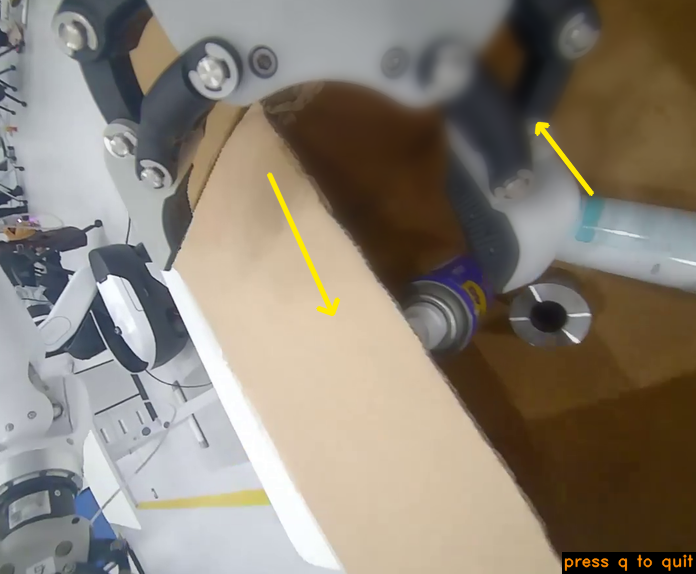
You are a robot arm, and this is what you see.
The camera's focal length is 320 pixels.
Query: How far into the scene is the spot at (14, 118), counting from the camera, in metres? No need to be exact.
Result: Approx. 2.7 meters
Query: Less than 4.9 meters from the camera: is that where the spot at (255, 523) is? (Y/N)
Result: Y
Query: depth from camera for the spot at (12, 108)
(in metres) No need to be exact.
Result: Approx. 2.6 meters
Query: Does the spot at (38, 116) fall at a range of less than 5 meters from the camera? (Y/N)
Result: Y
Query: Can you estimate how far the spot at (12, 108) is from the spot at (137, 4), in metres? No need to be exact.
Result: Approx. 4.5 meters
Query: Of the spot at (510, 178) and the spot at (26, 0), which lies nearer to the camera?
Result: The spot at (510, 178)
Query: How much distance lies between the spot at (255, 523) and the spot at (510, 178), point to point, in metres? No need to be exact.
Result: Approx. 2.6 meters
